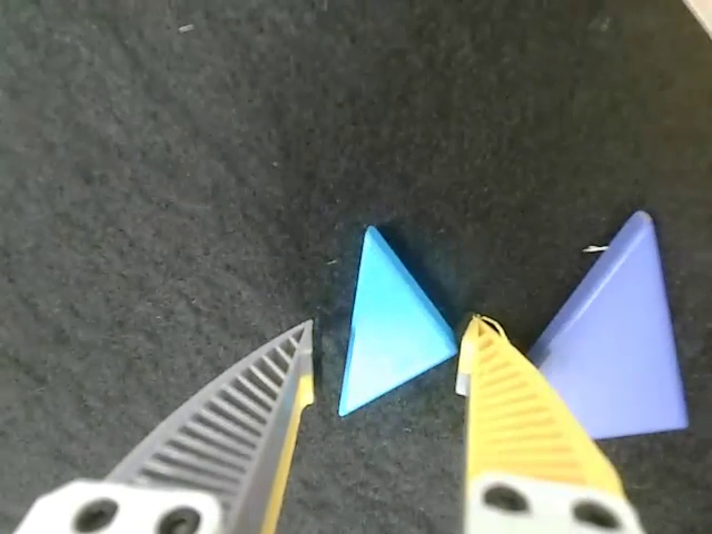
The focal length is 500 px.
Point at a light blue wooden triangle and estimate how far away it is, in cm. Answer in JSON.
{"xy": [389, 323], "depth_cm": 11.0}
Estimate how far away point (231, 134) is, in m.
0.11
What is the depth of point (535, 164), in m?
0.10
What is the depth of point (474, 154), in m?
0.10
